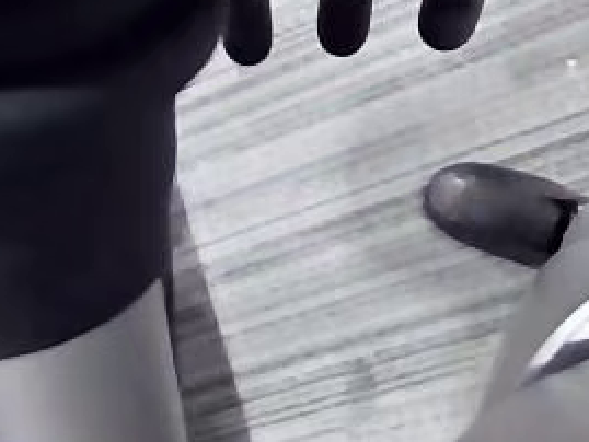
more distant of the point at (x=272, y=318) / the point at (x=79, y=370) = The point at (x=272, y=318).
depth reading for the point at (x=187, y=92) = 61.4 centimeters.
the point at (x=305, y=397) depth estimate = 58.1 centimeters.
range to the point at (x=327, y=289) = 57.3 centimeters.
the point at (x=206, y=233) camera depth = 60.9 centimeters.
